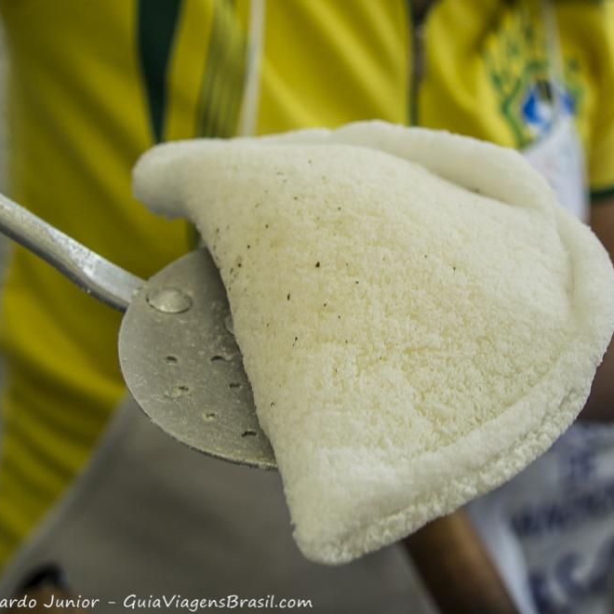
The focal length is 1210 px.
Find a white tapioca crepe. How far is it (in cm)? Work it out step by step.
Position in the image: (394, 315)
Edge pixels: (238, 140), (525, 464)
Size in the image = √((525 - 238)² + (464 - 140)²) = 433 px
Actual size ≈ 17.9 cm
Distance from the camera = focal length × actual size / size in the image = 1210 × 17.9 / 433 = 50.0 cm
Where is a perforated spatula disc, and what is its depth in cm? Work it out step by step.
Position in the image: (192, 364)
Edge pixels: (158, 273), (231, 460)
Size in the image = √((231 - 158)² + (460 - 273)²) = 201 px
Actual size ≈ 8.6 cm
Distance from the camera = focal length × actual size / size in the image = 1210 × 8.6 / 201 = 51.8 cm
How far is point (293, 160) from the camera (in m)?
0.55
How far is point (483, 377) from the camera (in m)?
0.48
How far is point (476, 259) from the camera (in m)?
0.51
